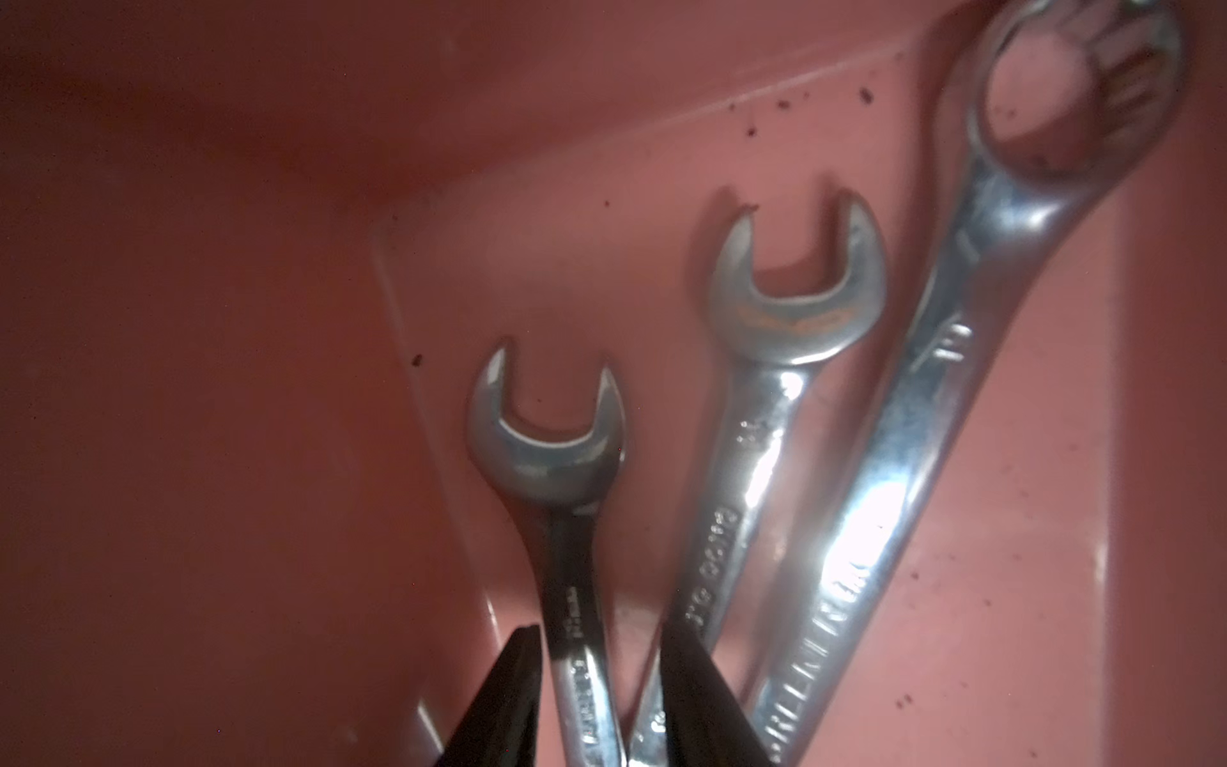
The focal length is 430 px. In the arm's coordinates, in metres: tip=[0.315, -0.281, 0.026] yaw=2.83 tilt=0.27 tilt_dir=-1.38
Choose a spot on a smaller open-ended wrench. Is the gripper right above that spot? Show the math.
Smaller open-ended wrench: pixel (560, 475)
Where the gripper would land: (611, 613)
Offset right in the image ≈ -0.011 m
Offset up in the image ≈ 0.033 m
Image right, in the arm's axes = (cos(yaw), sin(yaw)) = (cos(2.83), sin(2.83)) = (-0.952, 0.307)
Image up, in the arm's axes = (-sin(yaw), cos(yaw)) = (-0.307, -0.952)
Move = offset right × image right + offset up × image up = -0.011 × (-0.952, 0.307) + 0.033 × (-0.307, -0.952) = (0.000, -0.035) m
Target = tip + move = (0.315, -0.281) + (0.000, -0.035) = (0.315, -0.316) m
Length of the move = √(0.000² + (-0.035)²) = 0.035 m
Lined up (within 0.02 m)? 0.035 ≥ 0.02, so no
